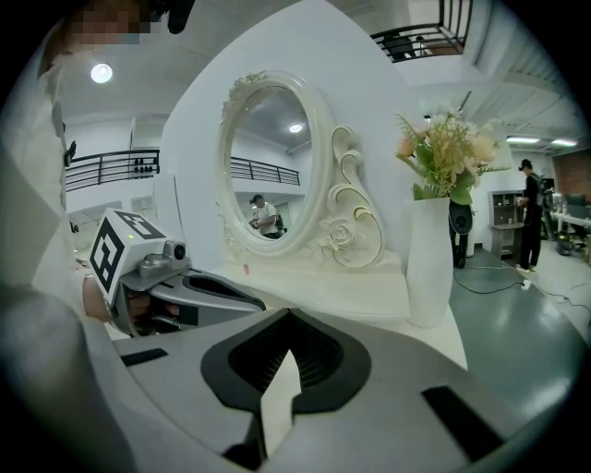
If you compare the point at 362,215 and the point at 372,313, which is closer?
the point at 372,313

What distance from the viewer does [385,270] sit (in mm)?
259

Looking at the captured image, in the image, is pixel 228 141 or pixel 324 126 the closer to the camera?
pixel 324 126

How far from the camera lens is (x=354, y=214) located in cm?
27.6

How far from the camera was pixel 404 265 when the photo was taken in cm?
24.8

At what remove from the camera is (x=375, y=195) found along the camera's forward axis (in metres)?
0.27

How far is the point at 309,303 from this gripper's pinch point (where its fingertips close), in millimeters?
146

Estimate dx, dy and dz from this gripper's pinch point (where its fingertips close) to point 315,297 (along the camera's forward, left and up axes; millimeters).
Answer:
(141, -48, -55)

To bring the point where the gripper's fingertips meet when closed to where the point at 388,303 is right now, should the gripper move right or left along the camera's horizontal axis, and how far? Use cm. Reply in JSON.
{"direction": "right", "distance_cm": 15.3}

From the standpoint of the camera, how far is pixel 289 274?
1.289 feet

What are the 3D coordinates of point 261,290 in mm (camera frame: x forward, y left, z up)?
(346, 83, -133)

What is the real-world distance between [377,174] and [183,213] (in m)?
1.66

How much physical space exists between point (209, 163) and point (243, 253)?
54.2cm

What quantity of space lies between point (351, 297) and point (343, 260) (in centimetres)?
10.0

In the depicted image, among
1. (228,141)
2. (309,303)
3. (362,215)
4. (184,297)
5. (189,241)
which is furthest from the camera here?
(189,241)

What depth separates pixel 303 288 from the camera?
0.957ft

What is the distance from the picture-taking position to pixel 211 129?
548mm

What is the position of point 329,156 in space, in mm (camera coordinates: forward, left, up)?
(265, -75, 176)

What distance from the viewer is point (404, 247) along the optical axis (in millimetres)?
251

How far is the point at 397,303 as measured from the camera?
6.74 inches

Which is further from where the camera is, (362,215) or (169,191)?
(169,191)

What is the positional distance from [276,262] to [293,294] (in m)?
0.19

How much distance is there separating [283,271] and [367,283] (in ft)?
0.84

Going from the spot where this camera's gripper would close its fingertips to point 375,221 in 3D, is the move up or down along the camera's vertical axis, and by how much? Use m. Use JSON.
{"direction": "up", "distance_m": 0.089}

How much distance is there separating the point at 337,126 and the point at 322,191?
143 millimetres

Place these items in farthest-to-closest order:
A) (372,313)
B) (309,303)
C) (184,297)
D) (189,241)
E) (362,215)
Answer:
(189,241) > (362,215) > (309,303) > (372,313) > (184,297)

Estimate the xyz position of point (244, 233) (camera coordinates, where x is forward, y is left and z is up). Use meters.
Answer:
(0.528, 0.194, 0.025)
